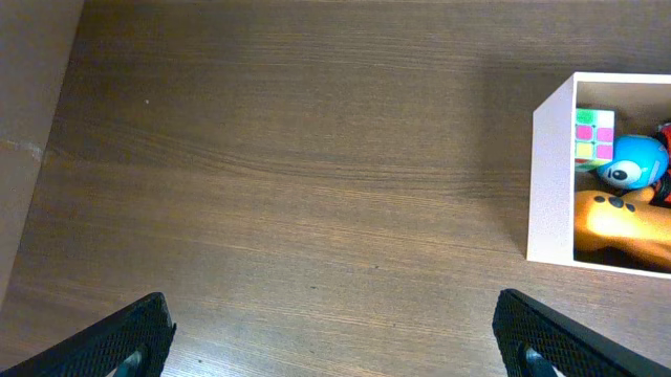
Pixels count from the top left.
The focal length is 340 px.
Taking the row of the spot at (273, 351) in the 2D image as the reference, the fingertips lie above it.
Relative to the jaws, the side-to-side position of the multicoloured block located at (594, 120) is 0.276 metres to the right.
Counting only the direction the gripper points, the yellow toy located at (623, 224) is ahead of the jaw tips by 0.211 metres.
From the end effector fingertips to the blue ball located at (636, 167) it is 0.406 metres.
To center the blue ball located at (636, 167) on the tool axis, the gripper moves 0.311 metres to the right and 0.061 metres down.
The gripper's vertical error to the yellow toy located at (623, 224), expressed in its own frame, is 0.105 metres down.
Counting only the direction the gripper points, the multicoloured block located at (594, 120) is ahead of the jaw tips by 0.286 metres.
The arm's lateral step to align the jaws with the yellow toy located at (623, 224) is 0.281 metres to the right.
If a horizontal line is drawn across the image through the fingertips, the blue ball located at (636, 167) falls above it.
